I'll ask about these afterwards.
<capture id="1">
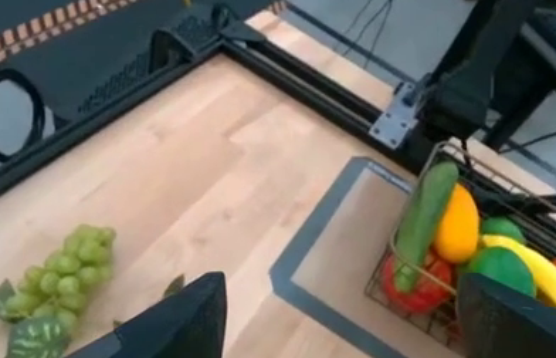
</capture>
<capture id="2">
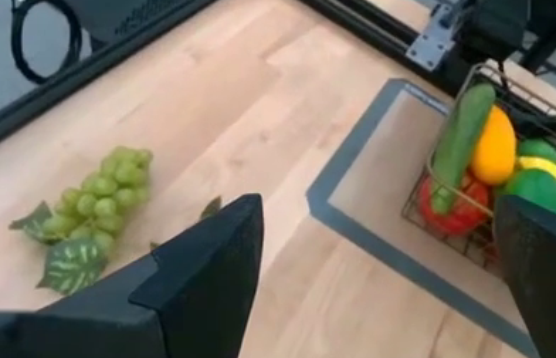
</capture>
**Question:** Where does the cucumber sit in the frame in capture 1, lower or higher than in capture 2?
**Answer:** Lower

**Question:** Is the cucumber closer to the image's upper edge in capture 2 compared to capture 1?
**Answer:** Yes

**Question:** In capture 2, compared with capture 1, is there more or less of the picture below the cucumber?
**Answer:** More

